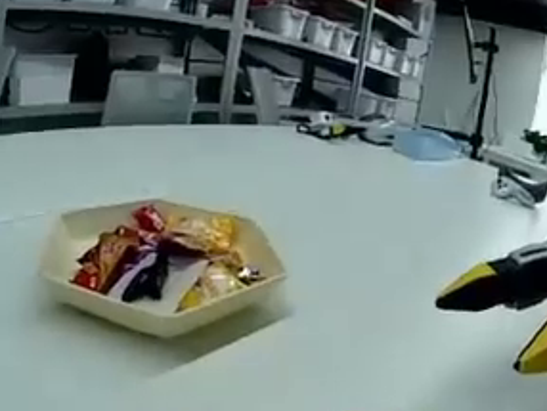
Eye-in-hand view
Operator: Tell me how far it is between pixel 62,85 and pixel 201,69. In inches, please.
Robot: 47.0in
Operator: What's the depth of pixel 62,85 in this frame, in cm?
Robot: 202.0cm
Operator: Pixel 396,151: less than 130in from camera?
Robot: Yes
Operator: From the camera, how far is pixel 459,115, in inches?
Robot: 179.0in
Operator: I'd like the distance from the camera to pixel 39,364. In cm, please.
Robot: 20.8cm
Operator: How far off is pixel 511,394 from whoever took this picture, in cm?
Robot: 24.0cm
